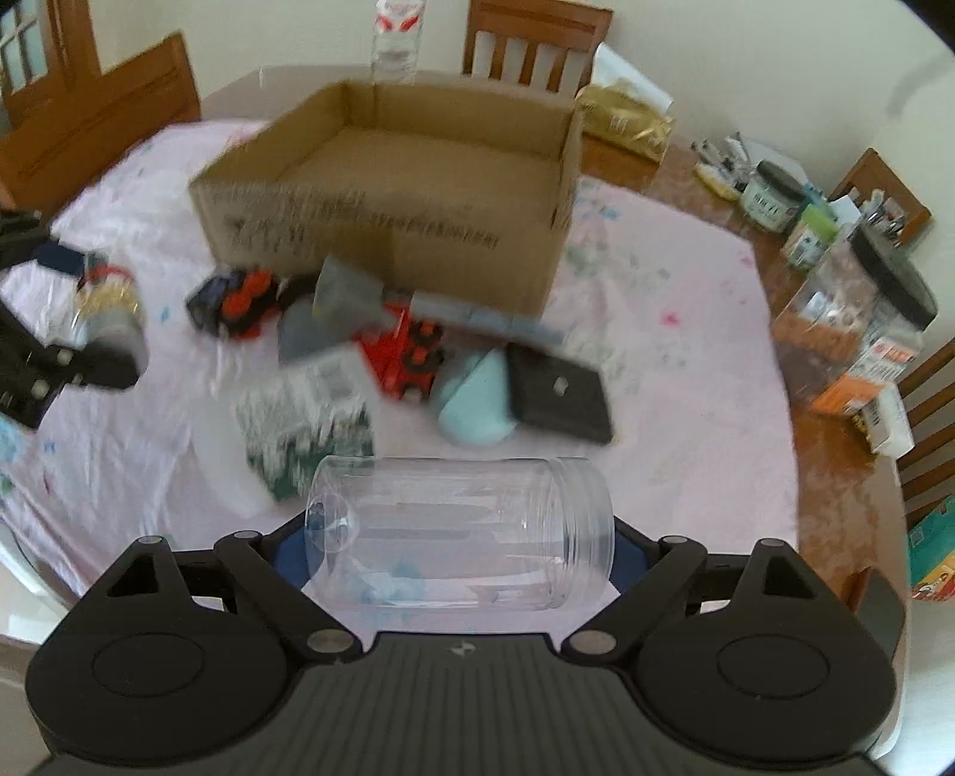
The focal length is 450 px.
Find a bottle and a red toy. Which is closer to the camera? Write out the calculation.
Bottle: at (393, 55), depth ≈ 43.8 cm
Red toy: at (406, 357), depth ≈ 23.7 cm
Depths: 23.7 < 43.8
Closer: red toy
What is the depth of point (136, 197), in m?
0.34
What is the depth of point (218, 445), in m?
0.16
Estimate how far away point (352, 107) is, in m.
0.39
